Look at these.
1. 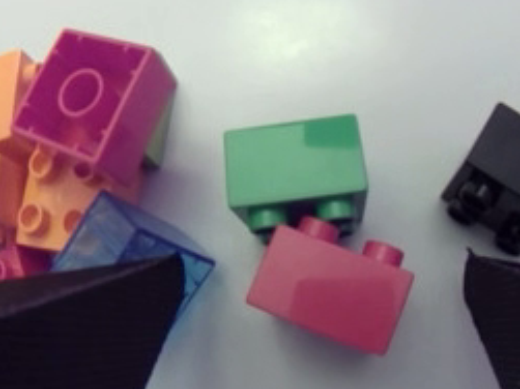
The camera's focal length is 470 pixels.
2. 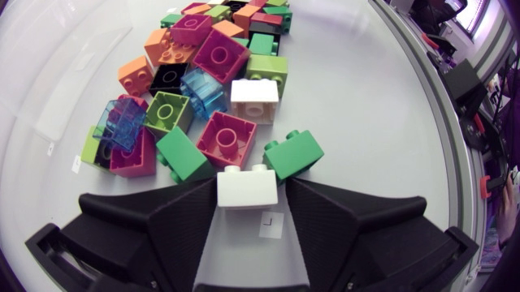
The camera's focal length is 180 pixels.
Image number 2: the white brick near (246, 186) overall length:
32 millimeters
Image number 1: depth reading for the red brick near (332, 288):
94 millimeters
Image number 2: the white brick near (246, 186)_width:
20 millimeters
